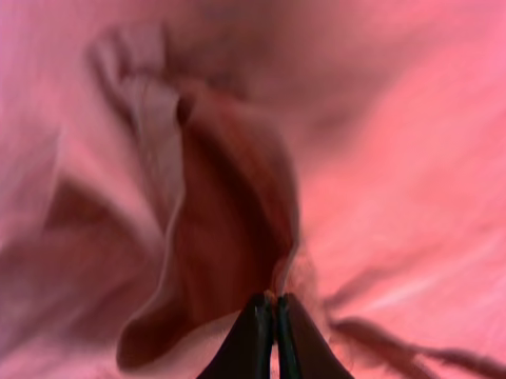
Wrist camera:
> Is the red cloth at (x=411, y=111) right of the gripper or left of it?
Right.
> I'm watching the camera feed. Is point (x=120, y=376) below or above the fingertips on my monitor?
Below.
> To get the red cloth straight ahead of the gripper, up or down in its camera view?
Up.
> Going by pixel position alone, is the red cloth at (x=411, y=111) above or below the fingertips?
Above.
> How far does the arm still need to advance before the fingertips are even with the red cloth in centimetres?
11.2 cm.
